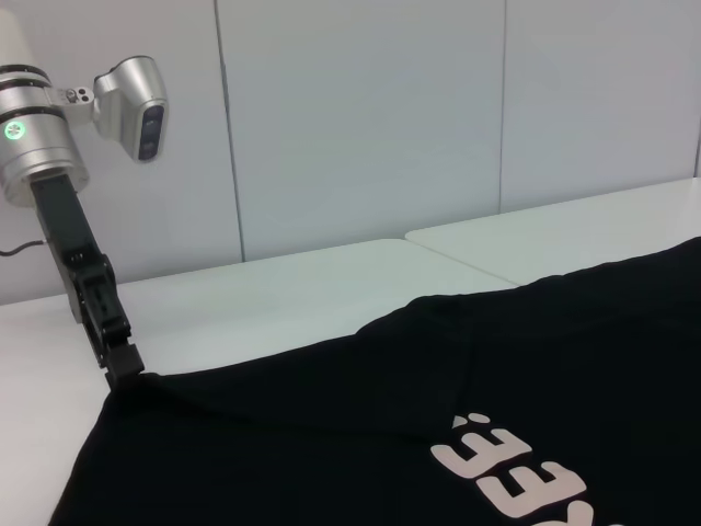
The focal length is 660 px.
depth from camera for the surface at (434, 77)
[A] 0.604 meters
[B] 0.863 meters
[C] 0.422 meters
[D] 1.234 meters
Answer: B
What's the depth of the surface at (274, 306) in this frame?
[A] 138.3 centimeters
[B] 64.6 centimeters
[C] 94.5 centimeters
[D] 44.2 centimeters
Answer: B
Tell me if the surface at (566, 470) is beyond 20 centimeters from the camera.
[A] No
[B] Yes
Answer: B
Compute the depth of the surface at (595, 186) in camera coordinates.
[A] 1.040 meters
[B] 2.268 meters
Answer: A
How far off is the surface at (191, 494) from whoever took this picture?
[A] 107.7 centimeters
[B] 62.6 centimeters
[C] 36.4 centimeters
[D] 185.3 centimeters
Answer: C
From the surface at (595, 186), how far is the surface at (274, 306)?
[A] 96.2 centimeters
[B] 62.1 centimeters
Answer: B
